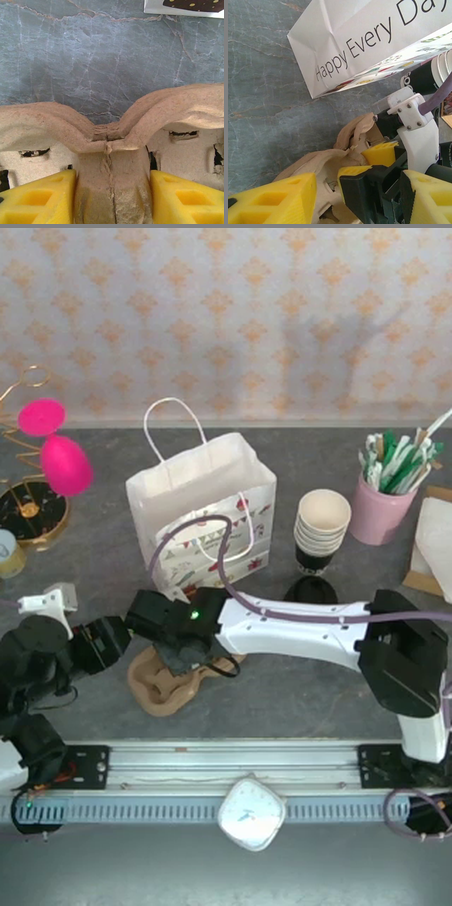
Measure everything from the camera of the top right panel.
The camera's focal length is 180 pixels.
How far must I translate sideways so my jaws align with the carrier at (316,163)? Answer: That's 45 mm left.
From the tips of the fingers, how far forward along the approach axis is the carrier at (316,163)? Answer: Close to 84 mm.
